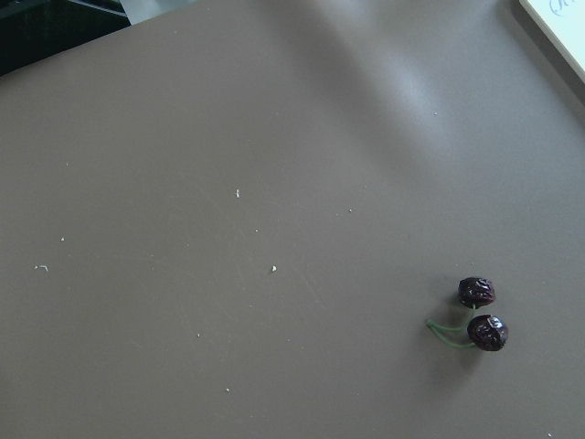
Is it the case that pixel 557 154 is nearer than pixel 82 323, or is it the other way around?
pixel 82 323

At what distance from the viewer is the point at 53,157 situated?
36.6 centimetres

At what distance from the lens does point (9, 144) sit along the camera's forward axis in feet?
1.211

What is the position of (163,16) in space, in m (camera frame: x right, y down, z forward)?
(-0.125, -0.199, 0.410)

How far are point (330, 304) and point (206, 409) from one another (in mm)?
119

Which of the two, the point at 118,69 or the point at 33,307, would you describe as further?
the point at 118,69

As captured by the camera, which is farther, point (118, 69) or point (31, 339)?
point (118, 69)

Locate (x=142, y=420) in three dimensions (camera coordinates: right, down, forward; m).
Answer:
(-0.109, 0.143, 0.307)

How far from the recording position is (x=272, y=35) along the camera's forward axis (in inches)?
15.94

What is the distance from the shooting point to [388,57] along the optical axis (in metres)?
0.399

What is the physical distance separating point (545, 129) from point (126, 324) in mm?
391

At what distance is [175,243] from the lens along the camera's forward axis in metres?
0.345

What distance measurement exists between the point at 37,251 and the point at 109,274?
6.4cm

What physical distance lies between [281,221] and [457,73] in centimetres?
21.7

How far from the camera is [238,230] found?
0.348m

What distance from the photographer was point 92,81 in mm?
388

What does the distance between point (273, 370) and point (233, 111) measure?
22.3 centimetres

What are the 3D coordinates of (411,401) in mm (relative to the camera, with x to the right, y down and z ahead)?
(87, 132, 312)

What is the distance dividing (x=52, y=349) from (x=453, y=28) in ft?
1.470

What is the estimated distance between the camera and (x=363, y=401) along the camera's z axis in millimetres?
312

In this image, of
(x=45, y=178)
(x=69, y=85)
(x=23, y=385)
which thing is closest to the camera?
(x=23, y=385)

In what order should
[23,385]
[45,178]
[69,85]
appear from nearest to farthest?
[23,385] < [45,178] < [69,85]

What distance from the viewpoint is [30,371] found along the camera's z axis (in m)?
0.315
